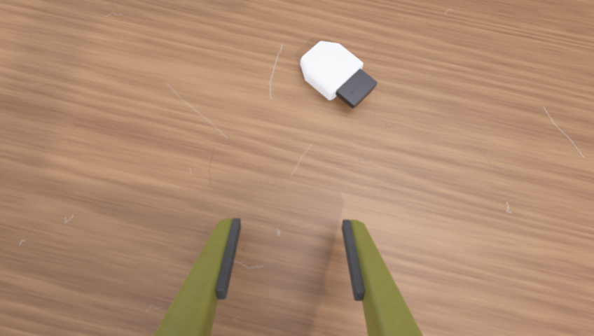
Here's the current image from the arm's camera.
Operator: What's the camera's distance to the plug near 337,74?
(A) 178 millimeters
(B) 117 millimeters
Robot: B
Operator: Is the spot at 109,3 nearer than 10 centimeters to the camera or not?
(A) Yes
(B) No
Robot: B
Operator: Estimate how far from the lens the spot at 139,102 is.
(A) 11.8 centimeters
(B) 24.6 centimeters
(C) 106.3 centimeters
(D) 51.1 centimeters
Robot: A
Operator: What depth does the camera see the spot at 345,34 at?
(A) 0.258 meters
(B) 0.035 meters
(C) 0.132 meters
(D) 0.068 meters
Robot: C
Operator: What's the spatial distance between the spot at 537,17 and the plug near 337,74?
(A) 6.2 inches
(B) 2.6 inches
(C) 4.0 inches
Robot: C
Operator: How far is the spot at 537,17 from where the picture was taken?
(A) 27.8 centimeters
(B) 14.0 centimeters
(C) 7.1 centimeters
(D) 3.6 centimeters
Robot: B
